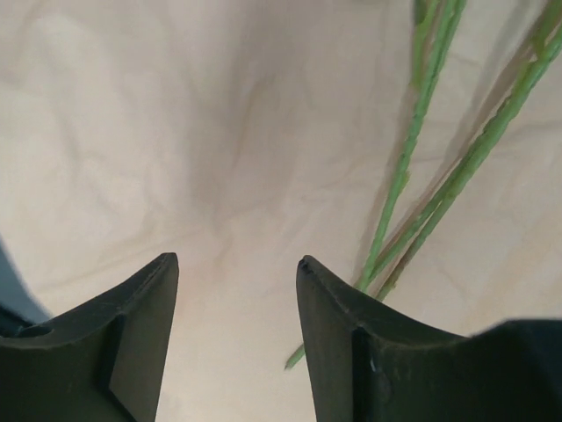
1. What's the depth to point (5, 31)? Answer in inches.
Its depth is about 6.7 inches.
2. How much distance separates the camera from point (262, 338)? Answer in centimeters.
The camera is 25.9 centimeters from point (262, 338).
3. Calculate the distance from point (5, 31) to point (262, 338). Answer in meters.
Just about 0.230 meters.
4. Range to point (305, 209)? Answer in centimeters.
Somewhere near 21.7 centimeters.
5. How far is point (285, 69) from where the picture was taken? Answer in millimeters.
Close to 185 millimeters.
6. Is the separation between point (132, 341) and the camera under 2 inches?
no
